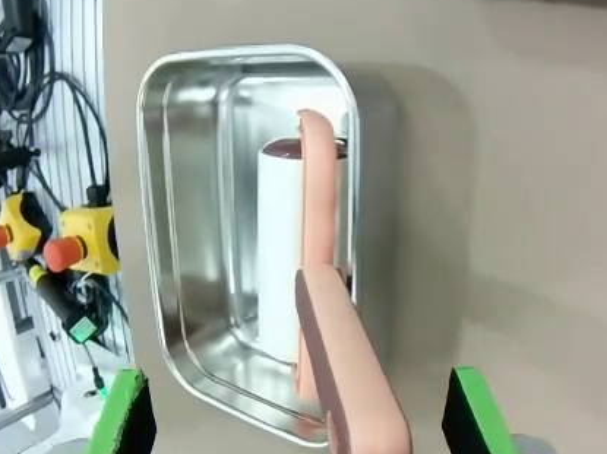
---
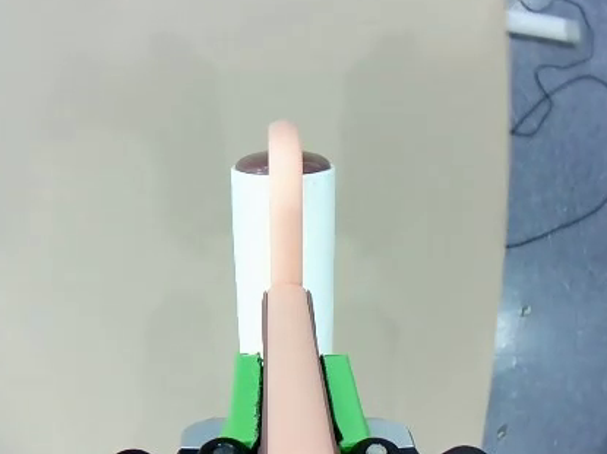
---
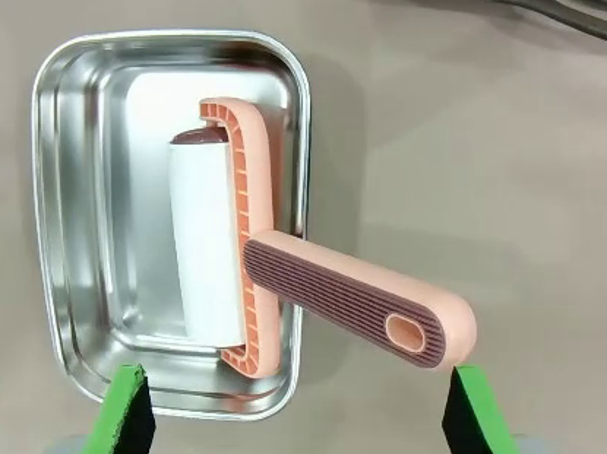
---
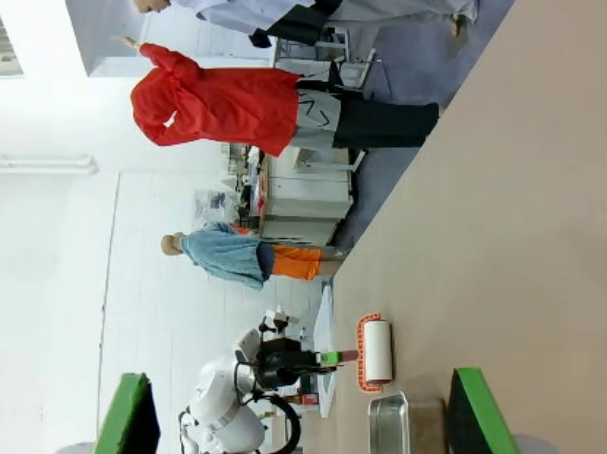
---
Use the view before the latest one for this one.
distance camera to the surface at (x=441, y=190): 276mm
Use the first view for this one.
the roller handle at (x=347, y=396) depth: 128mm
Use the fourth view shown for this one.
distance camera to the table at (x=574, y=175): 405mm
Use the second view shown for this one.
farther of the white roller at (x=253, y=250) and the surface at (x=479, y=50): The surface at (x=479, y=50)
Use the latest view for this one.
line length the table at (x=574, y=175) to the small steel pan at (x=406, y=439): 377mm
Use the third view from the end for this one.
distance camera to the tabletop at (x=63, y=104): 382mm
